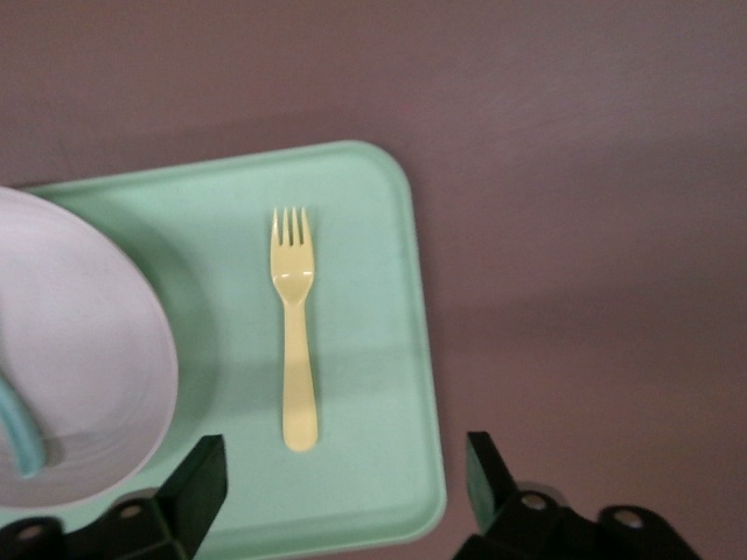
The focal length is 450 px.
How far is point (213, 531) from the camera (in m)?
0.315
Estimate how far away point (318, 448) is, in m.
0.301
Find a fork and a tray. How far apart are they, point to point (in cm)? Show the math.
Fork: pixel (294, 333), depth ≈ 27.7 cm
Tray: pixel (374, 350), depth ≈ 28.5 cm
Gap in the image plane ≈ 5.0 cm
Depth gap = 28.5 - 27.7 = 0.8 cm
Total distance = √(gap in the image plane² + depth gap²) = √(5.0² + 0.8²) = 5.1 cm
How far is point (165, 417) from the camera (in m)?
0.263
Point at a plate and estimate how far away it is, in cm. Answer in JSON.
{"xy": [83, 350], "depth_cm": 27.5}
